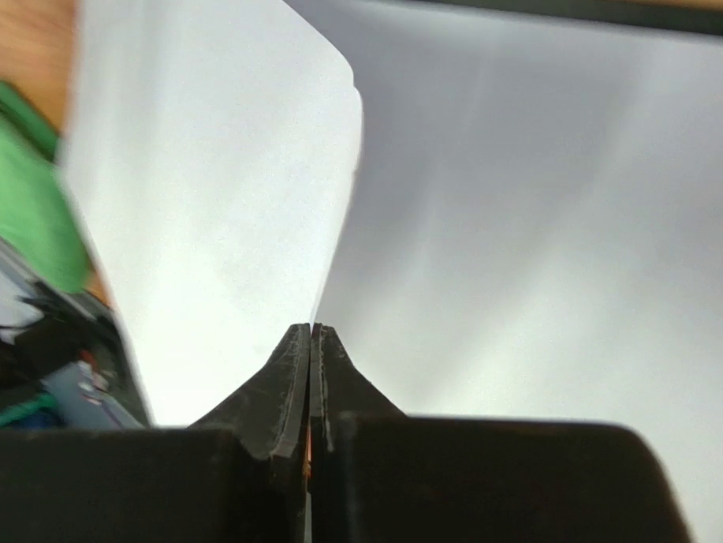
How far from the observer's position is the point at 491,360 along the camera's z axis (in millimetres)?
215

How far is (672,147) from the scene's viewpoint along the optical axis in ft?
0.478

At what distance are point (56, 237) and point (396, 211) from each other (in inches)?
13.04

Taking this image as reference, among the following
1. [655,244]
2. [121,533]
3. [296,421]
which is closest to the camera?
[121,533]

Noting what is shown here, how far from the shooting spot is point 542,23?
0.150 metres

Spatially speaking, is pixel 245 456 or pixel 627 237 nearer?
pixel 245 456

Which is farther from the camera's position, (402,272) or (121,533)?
(402,272)

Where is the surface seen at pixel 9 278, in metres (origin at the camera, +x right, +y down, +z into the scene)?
(-0.460, 0.010, 0.617)

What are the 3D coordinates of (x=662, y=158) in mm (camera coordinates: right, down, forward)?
(82, -31, 148)

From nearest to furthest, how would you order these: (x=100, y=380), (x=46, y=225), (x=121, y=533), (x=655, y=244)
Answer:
(x=121, y=533), (x=655, y=244), (x=46, y=225), (x=100, y=380)

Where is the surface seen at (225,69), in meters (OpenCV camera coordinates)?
(-0.063, -0.093, 0.230)

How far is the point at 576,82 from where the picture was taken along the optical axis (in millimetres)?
152

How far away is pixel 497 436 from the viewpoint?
0.034m

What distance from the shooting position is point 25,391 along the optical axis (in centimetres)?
49.3

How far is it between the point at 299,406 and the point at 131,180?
0.268 metres

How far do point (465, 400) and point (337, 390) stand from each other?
0.156 meters

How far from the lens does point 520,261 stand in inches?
7.37

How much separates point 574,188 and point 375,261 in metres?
0.090

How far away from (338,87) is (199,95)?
88 mm

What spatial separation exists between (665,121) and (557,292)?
6.4 cm

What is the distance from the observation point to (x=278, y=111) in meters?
0.220

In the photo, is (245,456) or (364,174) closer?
(245,456)

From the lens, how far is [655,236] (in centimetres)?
15.8
